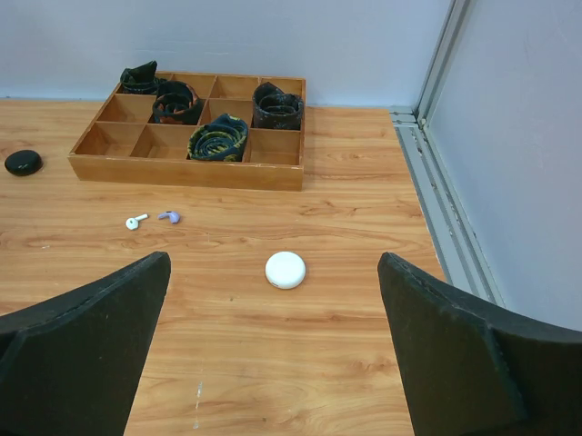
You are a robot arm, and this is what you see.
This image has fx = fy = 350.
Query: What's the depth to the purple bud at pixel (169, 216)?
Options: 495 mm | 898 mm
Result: 495 mm
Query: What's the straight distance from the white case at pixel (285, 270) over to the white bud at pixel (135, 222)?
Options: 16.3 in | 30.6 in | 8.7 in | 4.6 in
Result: 8.7 in
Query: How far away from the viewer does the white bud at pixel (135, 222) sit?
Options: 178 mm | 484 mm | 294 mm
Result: 484 mm
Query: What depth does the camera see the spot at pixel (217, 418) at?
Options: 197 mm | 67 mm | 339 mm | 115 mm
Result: 339 mm
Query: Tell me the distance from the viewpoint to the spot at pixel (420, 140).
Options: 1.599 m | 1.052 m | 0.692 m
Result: 0.692 m
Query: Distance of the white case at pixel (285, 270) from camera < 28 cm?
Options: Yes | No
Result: No
